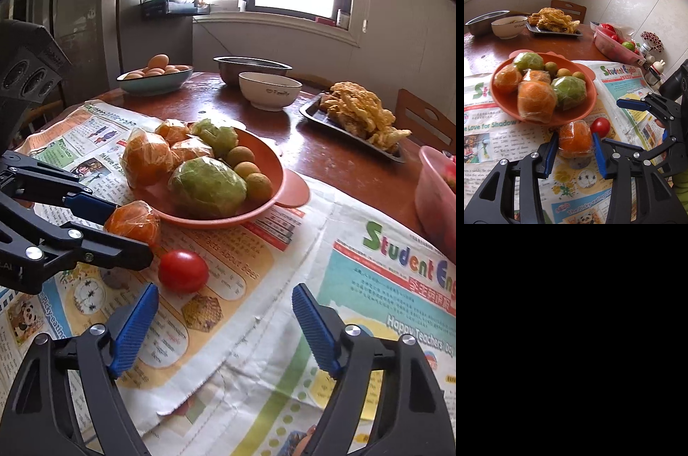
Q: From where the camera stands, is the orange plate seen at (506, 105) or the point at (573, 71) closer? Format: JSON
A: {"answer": "orange plate seen at (506, 105)"}
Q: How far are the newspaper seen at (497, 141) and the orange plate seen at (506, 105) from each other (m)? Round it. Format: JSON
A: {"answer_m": 0.05}
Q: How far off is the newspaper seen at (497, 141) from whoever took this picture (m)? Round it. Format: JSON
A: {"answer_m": 0.10}
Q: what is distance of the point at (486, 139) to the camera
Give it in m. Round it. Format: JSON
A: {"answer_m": 0.09}
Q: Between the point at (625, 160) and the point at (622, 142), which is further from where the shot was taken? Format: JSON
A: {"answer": "point at (622, 142)"}
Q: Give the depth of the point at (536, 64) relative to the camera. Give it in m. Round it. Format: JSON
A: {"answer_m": 0.13}
